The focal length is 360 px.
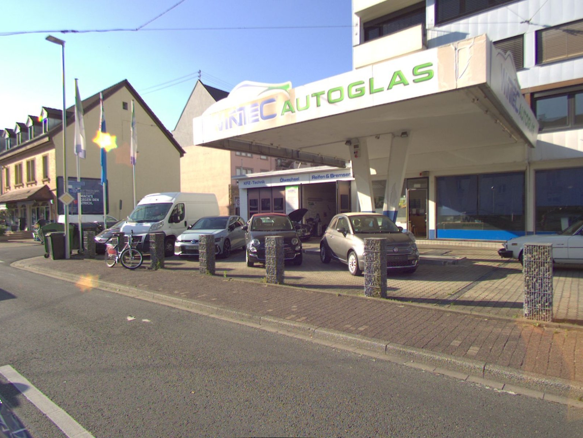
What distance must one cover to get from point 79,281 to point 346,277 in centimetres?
698

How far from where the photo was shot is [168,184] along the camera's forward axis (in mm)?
34659

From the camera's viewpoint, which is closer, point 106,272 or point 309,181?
point 106,272

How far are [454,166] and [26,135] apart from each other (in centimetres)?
3556

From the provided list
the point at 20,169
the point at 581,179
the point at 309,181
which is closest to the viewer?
the point at 581,179

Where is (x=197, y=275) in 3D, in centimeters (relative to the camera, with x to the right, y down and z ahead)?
(-238, 138, 916)

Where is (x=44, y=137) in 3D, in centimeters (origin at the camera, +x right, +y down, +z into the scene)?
(-1842, -594, 2642)

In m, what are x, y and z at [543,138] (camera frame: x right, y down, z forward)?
(9.20, -2.86, 13.63)

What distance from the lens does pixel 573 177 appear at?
13793 millimetres

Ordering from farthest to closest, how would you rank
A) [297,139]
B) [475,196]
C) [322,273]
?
[475,196]
[297,139]
[322,273]

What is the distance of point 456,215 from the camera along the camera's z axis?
638 inches

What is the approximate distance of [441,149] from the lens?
1547 cm

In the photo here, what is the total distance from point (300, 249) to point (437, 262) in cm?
395

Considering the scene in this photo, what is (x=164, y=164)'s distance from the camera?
112 ft

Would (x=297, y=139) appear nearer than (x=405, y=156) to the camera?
No

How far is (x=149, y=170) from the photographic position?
33.0 metres

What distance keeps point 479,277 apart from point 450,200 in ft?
28.5

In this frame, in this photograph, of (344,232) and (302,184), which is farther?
(302,184)

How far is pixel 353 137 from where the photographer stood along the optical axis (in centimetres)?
1250

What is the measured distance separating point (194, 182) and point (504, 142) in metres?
36.7

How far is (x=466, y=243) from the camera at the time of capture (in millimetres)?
15336

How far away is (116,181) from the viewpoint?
30478 mm

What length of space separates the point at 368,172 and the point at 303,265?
3976 mm
